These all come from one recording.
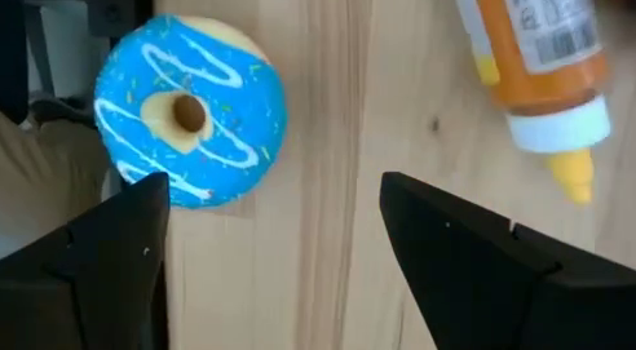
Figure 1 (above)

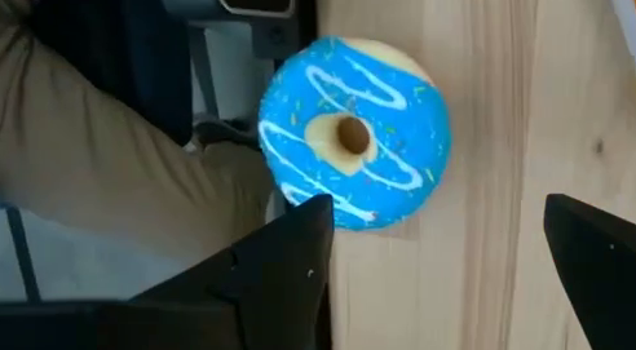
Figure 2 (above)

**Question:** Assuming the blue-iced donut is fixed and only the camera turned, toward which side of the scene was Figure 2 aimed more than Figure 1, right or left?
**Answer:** left

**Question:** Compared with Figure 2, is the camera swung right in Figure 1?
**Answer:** yes

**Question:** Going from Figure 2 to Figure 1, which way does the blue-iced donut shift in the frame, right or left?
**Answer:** left

